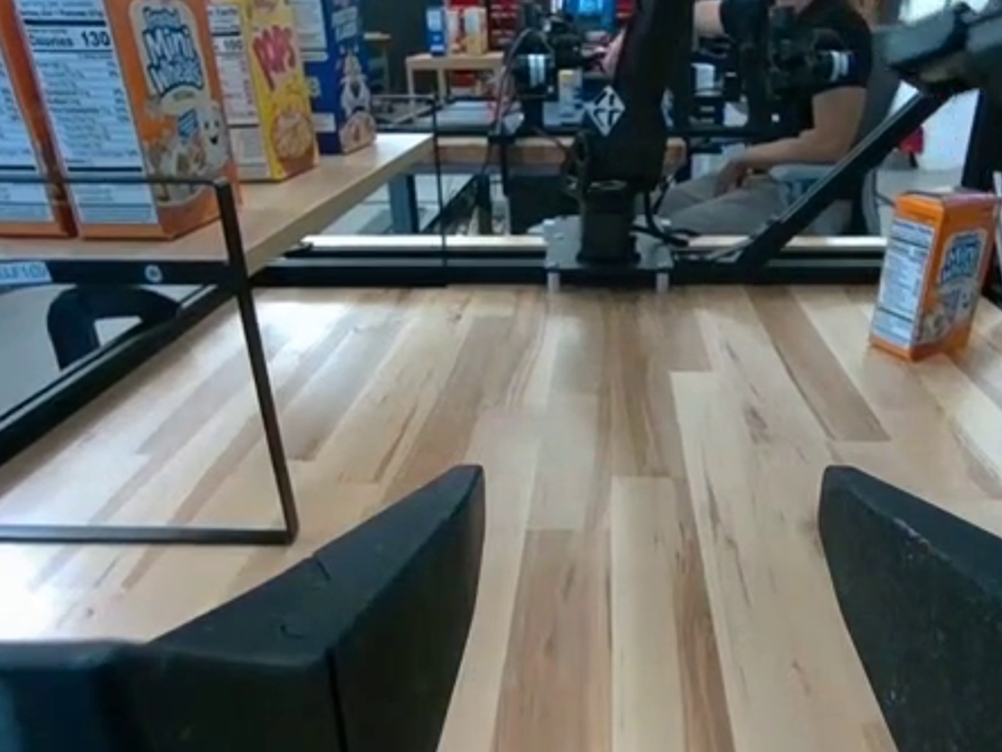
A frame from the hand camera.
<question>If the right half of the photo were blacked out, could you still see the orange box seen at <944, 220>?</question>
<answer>no</answer>
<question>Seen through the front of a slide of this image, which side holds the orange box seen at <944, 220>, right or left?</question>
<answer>right</answer>
